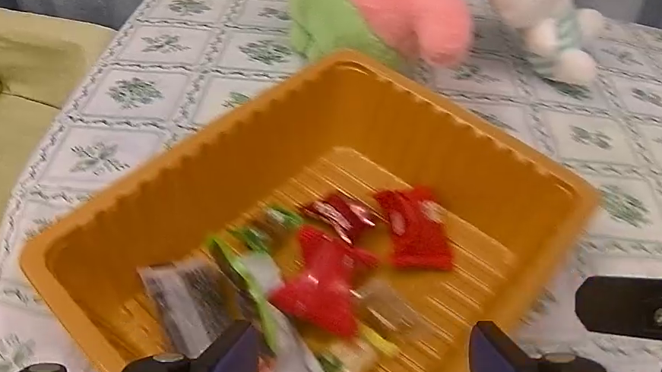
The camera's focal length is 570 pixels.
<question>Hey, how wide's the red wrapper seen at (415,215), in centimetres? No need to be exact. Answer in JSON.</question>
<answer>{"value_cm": 3}</answer>
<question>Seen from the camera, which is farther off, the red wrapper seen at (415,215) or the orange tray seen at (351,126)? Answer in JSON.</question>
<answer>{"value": "orange tray"}</answer>
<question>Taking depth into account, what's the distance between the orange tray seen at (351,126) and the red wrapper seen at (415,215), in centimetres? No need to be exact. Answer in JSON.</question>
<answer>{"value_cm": 10}</answer>
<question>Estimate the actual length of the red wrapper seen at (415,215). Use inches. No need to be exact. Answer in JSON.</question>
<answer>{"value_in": 2}</answer>
